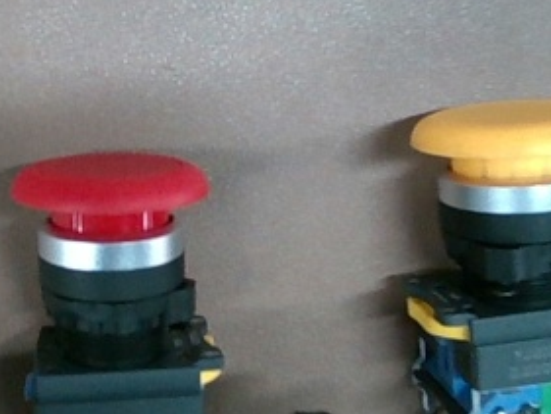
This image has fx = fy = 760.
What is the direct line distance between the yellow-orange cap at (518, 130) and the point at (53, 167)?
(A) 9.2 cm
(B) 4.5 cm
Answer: A
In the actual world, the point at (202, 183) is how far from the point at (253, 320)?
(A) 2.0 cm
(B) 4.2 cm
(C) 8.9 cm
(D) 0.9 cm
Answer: B
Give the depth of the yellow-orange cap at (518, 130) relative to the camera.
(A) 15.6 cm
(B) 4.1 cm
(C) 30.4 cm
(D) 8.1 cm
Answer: A
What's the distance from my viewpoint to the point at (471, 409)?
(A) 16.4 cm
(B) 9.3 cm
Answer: A
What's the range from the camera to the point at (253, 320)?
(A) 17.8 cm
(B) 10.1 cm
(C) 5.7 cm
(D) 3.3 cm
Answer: A
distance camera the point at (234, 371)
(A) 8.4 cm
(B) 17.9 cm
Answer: B
